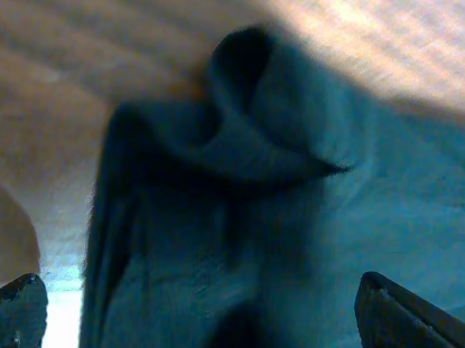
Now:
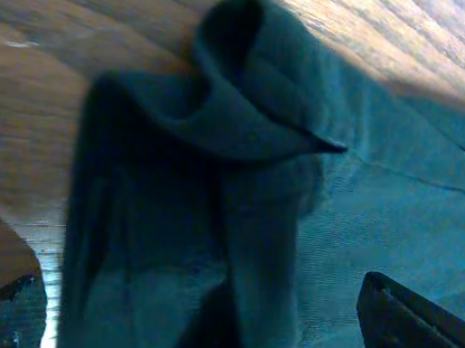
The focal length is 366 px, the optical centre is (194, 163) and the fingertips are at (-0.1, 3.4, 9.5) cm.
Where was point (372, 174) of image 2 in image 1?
[376, 191]
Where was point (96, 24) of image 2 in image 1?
[119, 56]
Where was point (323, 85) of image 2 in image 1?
[327, 111]
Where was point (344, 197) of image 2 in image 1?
[348, 214]
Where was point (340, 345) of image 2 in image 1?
out of view
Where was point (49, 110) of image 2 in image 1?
[75, 135]
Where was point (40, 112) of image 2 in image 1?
[67, 137]
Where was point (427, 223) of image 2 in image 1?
[432, 238]
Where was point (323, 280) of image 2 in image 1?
[330, 291]
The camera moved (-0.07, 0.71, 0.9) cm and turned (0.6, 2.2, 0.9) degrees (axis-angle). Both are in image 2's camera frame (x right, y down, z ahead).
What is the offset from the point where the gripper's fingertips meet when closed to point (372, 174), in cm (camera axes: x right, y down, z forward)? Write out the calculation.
Match in image 1: (376, 191)
Lens distortion: small
With the camera's turn undone = (376, 191) rotated by (-0.6, -2.2, -0.9) degrees = (359, 192)
Parallax in y = 192 - 174 = 18 px
Pixels from centre = 192 - 163 = 29 px
Depth = (focal length * move down - pixels from centre * move ahead) / parallax = (366 * 0.71 - 29 * 0.9) / 18 = (259.86 - 26.1) / 18 = 233.76 / 18 = 13.0 cm
Right of the camera = (x - centre x) * depth / focal length = (372 - 194) * 13.0 / 366 = 6.3 cm
Down from the camera = (y - centre y) * depth / focal length = (174 - 163) * 13.0 / 366 = 0.4 cm
From the fingertips = (right, down, depth) - fingertips = (6.3, 0.4, 13.0) - (-0.1, 3.4, 9.5) = (6.4, -3.0, 3.5) cm
Is that point where the fingertips would close? no
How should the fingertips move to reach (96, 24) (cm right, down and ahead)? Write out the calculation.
Match in image 1: (119, 56)
Lens distortion: small
With the camera's turn undone = (119, 56) rotated by (-0.6, -2.2, -0.9) degrees = (103, 61)
Parallax in y = 61 - 24 = 37 px
Pixels from centre = 61 - 163 = -102 px
Depth = (focal length * move down - pixels from centre * move ahead) / parallax = (366 * 0.71 - (-102) * 0.9) / 37 = (259.86 - (-91.8)) / 37 = 351.66 / 37 = 9.5 cm
Right of the camera = (x - centre x) * depth / focal length = (96 - 194) * 9.5 / 366 = -2.5 cm
Down from the camera = (y - centre y) * depth / focal length = (24 - 163) * 9.5 / 366 = -3.6 cm
From the fingertips = (right, down, depth) - fingertips = (-2.5, -3.6, 9.5) - (-0.1, 3.4, 9.5) = (-2.4, -7.0, 0.0) cm
Is that point where the fingertips would close? no
